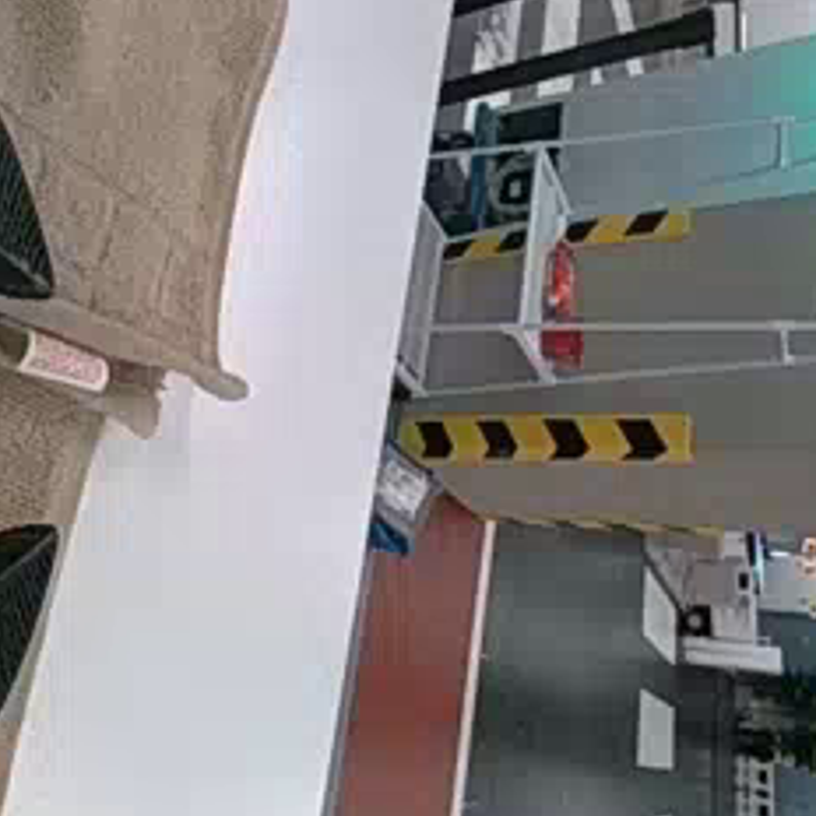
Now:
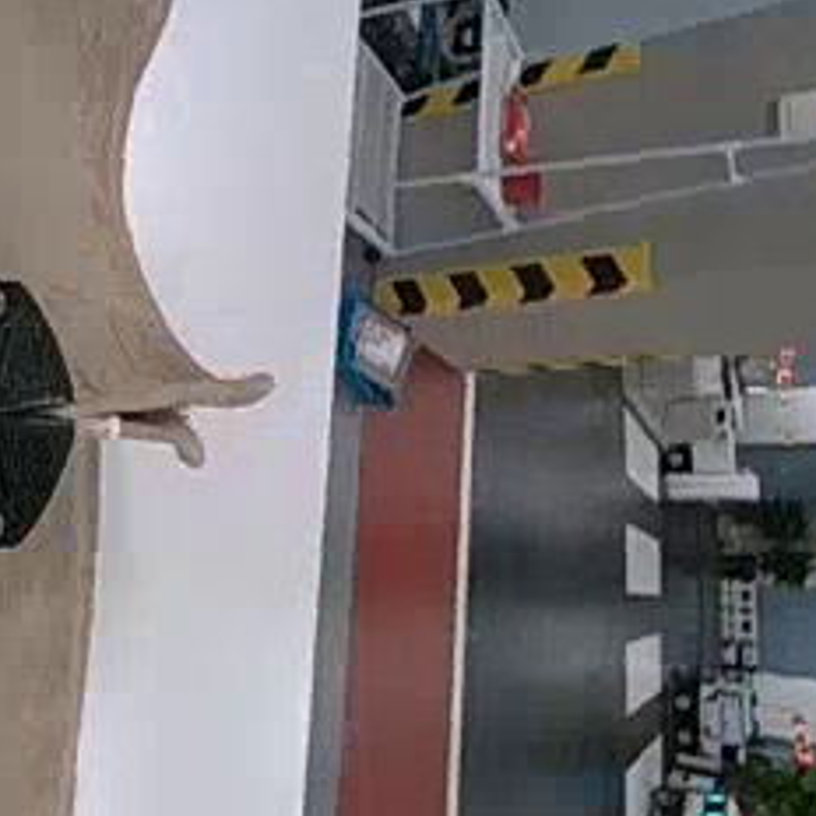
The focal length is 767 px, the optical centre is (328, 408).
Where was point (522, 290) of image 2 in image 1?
[553, 445]
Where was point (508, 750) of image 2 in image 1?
out of view
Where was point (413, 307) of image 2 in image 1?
[437, 451]
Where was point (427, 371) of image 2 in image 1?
[446, 516]
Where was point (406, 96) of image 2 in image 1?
[449, 239]
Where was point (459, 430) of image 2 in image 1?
[473, 579]
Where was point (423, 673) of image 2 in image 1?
out of view
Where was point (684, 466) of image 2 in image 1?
[703, 629]
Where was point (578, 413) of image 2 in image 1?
[597, 567]
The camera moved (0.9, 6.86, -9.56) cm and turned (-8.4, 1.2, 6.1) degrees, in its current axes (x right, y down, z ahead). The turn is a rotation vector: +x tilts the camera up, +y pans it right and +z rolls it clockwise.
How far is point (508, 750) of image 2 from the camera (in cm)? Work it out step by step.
In image 1: out of view, so can't triangulate
Estimated depth: about 344.4 cm
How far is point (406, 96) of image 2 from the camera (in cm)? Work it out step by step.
In image 1: (449, 239)
Lens distortion: small
With the camera's turn undone = (449, 239) rotated by (8.4, -1.2, -6.1) degrees = (412, 105)
Disparity in y = 105 - 96 = 9 px, too small to triangulate
Estimated depth: about 243.2 cm
